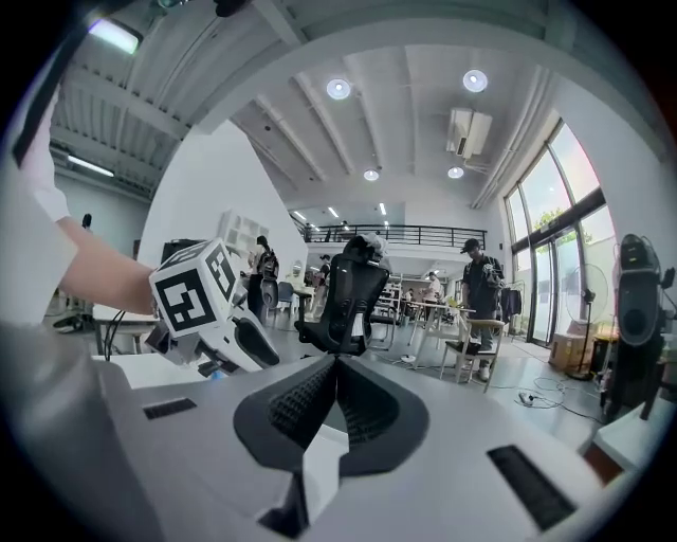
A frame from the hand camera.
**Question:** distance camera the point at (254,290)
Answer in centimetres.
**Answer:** approximately 234.2 centimetres

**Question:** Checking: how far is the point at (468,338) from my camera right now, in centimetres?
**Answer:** approximately 102.0 centimetres

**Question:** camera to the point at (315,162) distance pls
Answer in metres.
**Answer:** approximately 6.231 metres

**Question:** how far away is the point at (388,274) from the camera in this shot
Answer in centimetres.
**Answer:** approximately 123.8 centimetres

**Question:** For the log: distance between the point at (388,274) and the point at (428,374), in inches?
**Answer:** approximately 50.0 inches

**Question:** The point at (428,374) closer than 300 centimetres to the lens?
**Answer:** yep

